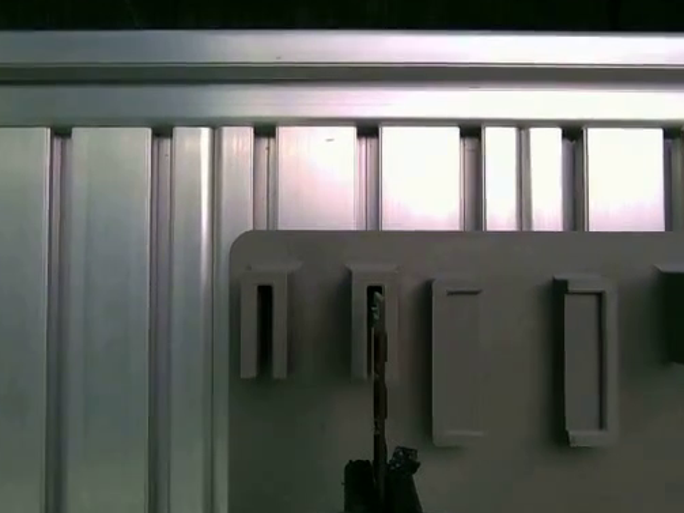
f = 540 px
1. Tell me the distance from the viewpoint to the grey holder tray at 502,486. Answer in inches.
7.8 in.
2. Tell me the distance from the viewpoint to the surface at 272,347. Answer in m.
0.181 m.
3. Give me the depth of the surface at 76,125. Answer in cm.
20.3 cm.
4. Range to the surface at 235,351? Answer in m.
0.198 m.
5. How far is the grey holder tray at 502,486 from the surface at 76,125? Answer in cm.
20.9 cm.
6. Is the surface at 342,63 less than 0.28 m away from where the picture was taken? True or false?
True.
